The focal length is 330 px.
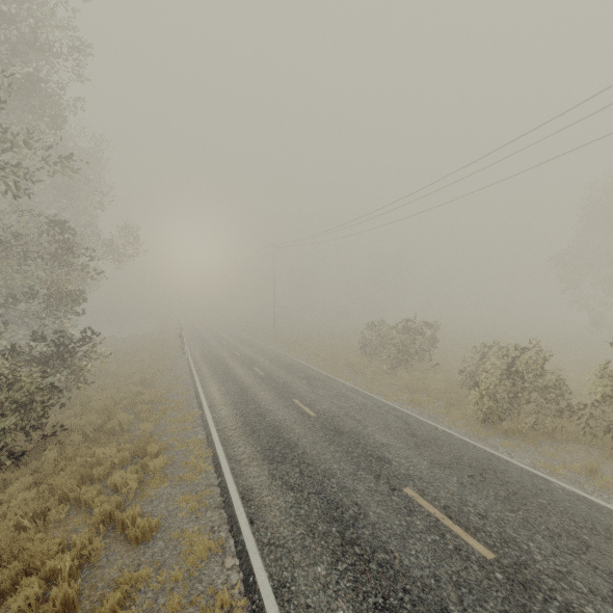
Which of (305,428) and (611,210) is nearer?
(305,428)

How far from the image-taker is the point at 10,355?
9.54 meters

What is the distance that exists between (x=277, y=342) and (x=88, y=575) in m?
29.5

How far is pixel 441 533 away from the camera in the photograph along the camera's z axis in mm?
6132

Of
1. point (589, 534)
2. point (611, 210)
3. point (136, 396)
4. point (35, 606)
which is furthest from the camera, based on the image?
point (611, 210)

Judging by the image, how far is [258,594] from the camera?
5.06m

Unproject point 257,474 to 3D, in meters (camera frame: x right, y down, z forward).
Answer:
(-1.28, 4.33, 8.45)

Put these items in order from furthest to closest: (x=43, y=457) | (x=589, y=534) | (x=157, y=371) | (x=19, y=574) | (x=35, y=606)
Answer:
1. (x=157, y=371)
2. (x=43, y=457)
3. (x=589, y=534)
4. (x=19, y=574)
5. (x=35, y=606)

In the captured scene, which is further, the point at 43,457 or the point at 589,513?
the point at 43,457

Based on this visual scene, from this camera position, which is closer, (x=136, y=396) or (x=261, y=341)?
(x=136, y=396)

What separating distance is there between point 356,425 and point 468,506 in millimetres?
4766

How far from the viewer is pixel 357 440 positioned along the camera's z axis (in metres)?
10.2

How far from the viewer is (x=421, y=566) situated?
212 inches

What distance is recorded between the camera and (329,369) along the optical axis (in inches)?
838

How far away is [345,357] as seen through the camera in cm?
2306

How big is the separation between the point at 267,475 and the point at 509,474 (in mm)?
6037

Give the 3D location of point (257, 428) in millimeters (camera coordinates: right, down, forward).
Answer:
(-1716, 4239, 11362)

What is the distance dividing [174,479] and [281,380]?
939 centimetres

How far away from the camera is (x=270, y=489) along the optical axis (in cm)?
773
